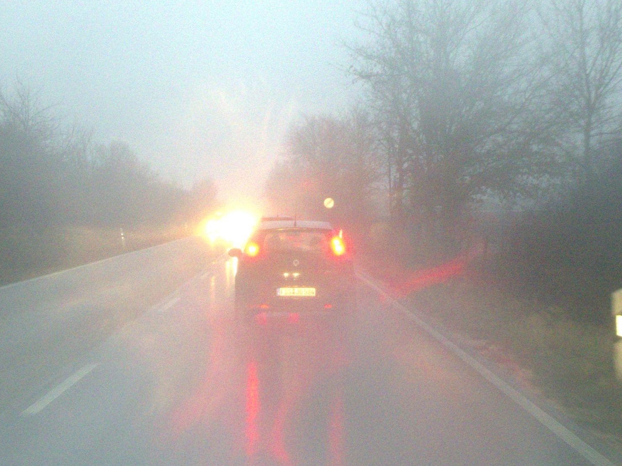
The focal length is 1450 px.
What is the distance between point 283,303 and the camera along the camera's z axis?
18.6m

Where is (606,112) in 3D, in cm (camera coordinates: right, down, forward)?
(681, -275, 3337)

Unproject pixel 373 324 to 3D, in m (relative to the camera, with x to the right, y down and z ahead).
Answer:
(0.81, 1.17, 18.69)

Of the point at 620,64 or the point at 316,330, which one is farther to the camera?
the point at 620,64

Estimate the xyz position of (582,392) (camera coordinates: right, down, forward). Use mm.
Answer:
(2321, 1357, 12397)

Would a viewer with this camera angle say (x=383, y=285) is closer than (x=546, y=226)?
Yes

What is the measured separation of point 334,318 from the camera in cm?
1862

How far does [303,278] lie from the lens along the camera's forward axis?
18.6 meters

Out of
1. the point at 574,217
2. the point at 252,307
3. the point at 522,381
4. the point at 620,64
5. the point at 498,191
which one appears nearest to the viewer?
the point at 522,381

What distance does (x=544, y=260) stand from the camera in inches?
1220

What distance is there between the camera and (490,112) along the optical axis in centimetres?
4308

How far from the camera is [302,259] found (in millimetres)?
18644

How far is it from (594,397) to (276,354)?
23.6ft

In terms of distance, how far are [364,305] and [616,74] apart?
1649cm

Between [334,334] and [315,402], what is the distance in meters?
0.92

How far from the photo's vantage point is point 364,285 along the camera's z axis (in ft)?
61.1

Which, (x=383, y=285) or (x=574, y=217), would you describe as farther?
(x=574, y=217)

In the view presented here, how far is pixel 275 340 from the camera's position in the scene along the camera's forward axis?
731 inches

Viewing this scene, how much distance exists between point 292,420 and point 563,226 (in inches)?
527

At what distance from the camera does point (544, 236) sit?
30734 mm

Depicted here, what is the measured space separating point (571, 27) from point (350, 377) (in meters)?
17.7

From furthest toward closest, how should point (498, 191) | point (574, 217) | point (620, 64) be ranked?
1. point (498, 191)
2. point (620, 64)
3. point (574, 217)

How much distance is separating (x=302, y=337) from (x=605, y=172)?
35.2 ft
